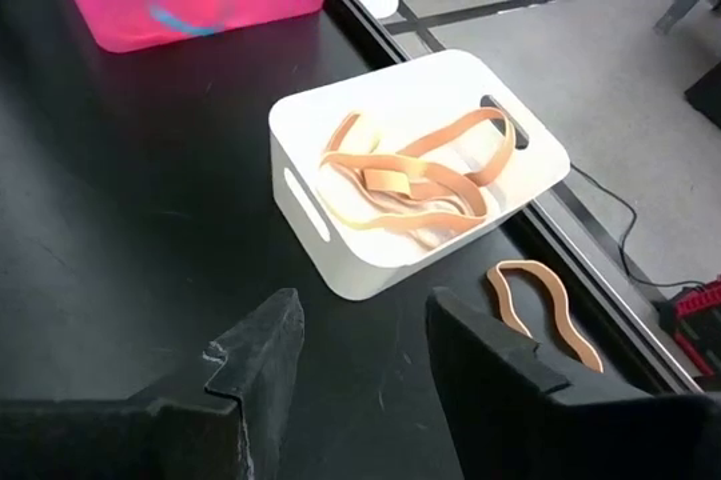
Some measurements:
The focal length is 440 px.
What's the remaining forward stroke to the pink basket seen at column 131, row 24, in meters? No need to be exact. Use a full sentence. For the fingertips to be even with the pink basket seen at column 131, row 24, the arm must advance 0.34 m.
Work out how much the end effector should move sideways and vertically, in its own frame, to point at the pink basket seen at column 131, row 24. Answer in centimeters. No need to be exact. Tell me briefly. Move the gripper 19 cm left and 10 cm up.
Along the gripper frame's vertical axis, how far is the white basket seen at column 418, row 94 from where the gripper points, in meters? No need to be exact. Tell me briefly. The gripper should go 0.04 m up.
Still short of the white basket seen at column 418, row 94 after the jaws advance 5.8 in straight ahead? Yes.
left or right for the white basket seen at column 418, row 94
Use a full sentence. The white basket seen at column 418, row 94 lies to the gripper's right.
